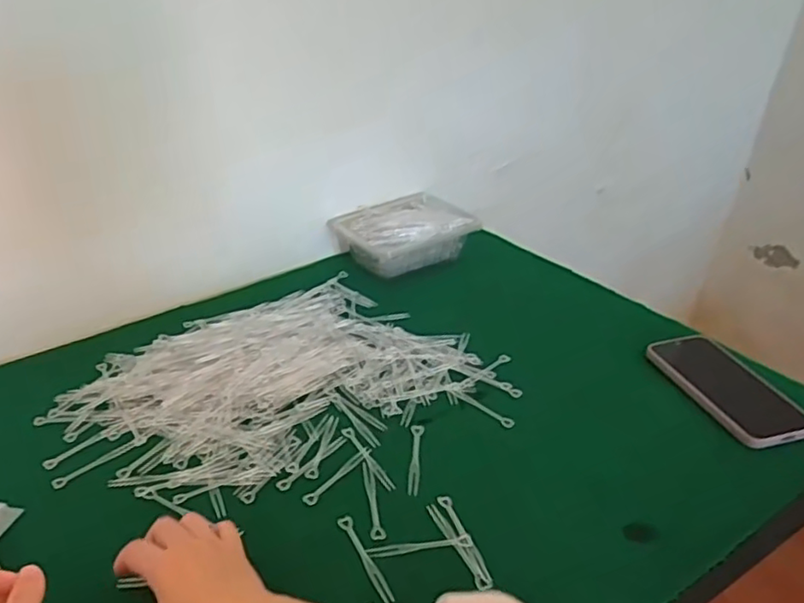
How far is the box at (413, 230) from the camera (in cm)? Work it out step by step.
Endpoints: (345, 251), (469, 213)
True size ~ 18.3 cm
Apparent size = sqrt((469 - 345)**2 + (251 - 213)**2) = 130 px
Focal length ~ 640 px
Distance = focal length * true size / apparent size = 640 * 18.3 / 130 = 90.1 cm
